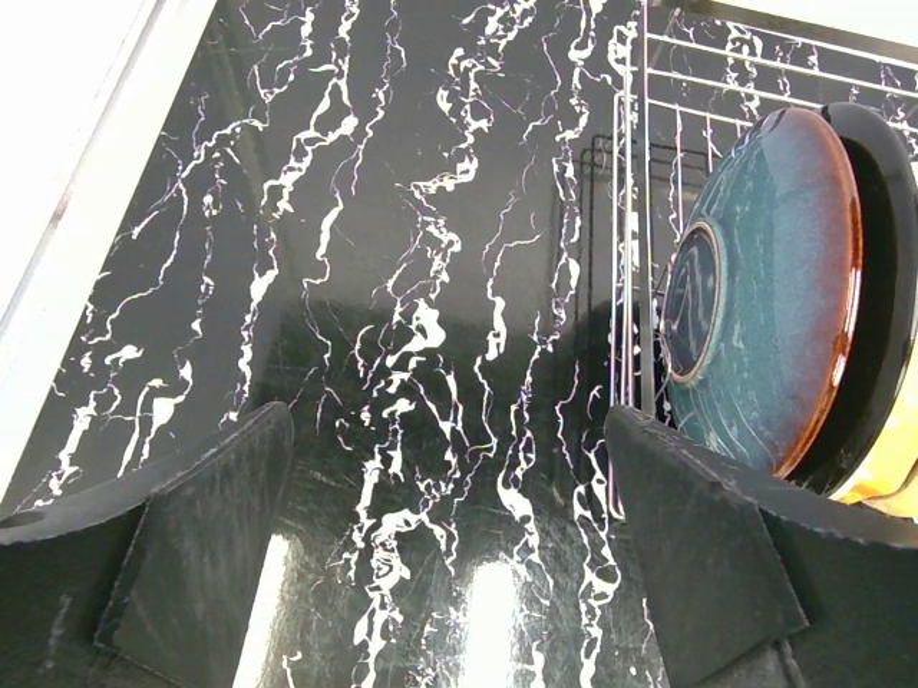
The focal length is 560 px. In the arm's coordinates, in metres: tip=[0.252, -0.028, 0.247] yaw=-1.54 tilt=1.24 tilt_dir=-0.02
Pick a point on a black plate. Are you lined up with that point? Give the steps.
Black plate: at (892, 244)
Spot straight below the gripper: (404, 506)
Gap right in the picture ≈ 0.178 m
Gap up in the picture ≈ 0.085 m
Picture right, in the arm's axes = (cos(yaw), sin(yaw)) = (cos(-1.54), sin(-1.54)) = (0.031, -1.000)
Picture up, in the arm's axes = (-sin(yaw), cos(yaw)) = (1.000, 0.031)
Move = gap right · picture right + gap up · picture up = 0.178 · (0.031, -1.000) + 0.085 · (1.000, 0.031) = (0.091, -0.175) m
New position = tip + move = (0.252, -0.028) + (0.091, -0.175) = (0.343, -0.203) m
Distance to move = √(0.091² + (-0.175)²) = 0.197 m
Lined up (within 0.02 m)? 0.197 ≥ 0.02, so no
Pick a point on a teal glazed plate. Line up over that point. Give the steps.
Teal glazed plate: at (760, 287)
Spot straight below the gripper: (404, 506)
Gap right in the picture ≈ 0.147 m
Gap up in the picture ≈ 0.083 m
Picture right, in the arm's axes = (cos(yaw), sin(yaw)) = (cos(-1.54), sin(-1.54)) = (0.031, -1.000)
Picture up, in the arm's axes = (-sin(yaw), cos(yaw)) = (1.000, 0.031)
Move = gap right · picture right + gap up · picture up = 0.147 · (0.031, -1.000) + 0.083 · (1.000, 0.031) = (0.088, -0.144) m
New position = tip + move = (0.252, -0.028) + (0.088, -0.144) = (0.340, -0.172) m
Distance to move = √(0.088² + (-0.144)²) = 0.169 m
Lined up to begin with (within 0.02 m)? 0.169 ≥ 0.02, so no
